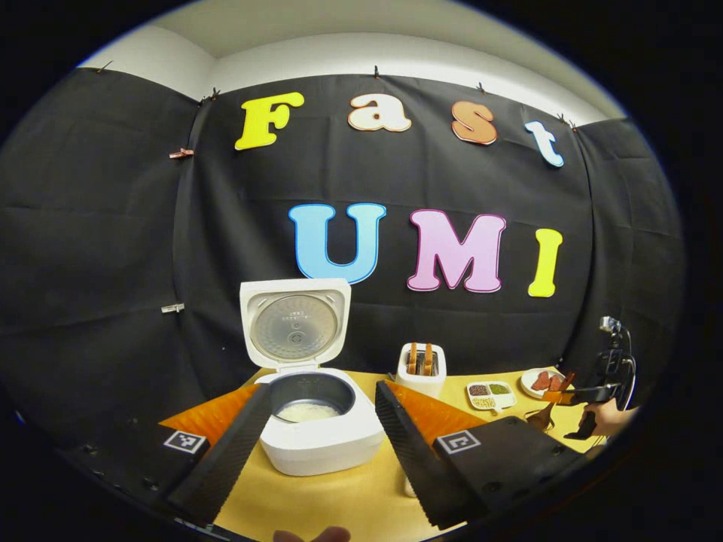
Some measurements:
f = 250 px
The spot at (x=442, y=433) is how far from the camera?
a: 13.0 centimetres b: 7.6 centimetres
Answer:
b
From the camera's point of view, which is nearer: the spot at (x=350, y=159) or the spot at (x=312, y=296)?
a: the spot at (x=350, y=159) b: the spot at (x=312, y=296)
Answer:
b
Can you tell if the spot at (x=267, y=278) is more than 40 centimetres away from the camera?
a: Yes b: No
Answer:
a
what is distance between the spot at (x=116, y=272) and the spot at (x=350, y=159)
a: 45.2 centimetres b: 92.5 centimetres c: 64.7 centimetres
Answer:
b
